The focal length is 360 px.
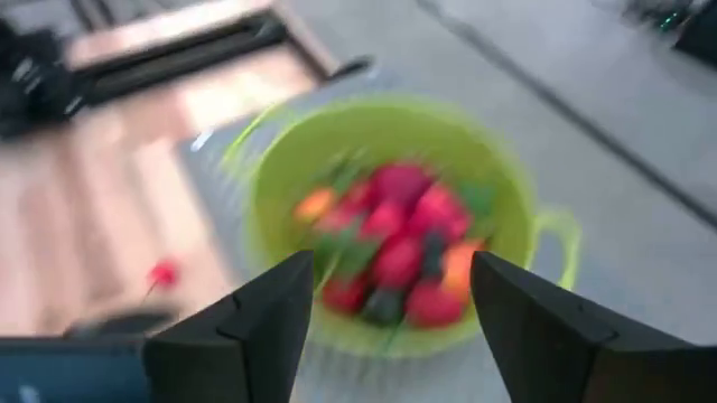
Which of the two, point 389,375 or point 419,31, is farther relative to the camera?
point 419,31

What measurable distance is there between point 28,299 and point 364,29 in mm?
2082

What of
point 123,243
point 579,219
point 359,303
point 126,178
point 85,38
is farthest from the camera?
point 579,219

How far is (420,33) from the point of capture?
2.104 metres

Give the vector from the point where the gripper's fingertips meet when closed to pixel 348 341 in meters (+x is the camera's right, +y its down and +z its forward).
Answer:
(-0.015, 0.043, 0.052)

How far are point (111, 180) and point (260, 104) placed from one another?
0.692 ft

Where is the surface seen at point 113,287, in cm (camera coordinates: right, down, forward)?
(-25.0, 8.6, 36.8)

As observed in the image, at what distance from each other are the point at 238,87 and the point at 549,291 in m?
0.540

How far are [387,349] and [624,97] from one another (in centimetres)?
229.7

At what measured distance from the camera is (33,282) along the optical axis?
1.201ft

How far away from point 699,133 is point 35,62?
2.456 meters

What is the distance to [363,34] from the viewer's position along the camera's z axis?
2.065 m

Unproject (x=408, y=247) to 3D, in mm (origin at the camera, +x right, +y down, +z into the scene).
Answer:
(26, 24, 194)

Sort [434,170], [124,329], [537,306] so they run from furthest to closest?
[124,329], [434,170], [537,306]

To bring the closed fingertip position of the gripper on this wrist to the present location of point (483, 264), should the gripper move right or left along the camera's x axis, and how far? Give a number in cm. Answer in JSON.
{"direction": "right", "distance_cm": 2.3}

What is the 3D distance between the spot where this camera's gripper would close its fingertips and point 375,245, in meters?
0.083

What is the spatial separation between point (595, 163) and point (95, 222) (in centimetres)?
184.1

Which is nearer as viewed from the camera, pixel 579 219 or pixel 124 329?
pixel 124 329

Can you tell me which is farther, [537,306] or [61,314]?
[61,314]

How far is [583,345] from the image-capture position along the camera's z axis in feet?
0.197

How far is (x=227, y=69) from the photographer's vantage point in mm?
555

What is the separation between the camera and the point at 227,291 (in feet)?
1.218

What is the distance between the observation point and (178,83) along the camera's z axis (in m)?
0.535

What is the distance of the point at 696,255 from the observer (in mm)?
1389

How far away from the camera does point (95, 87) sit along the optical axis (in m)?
0.503

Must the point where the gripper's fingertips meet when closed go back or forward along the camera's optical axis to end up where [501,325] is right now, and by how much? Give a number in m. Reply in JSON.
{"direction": "back", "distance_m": 0.022}

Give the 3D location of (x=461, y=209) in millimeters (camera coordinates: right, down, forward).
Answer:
(58, 4, 209)
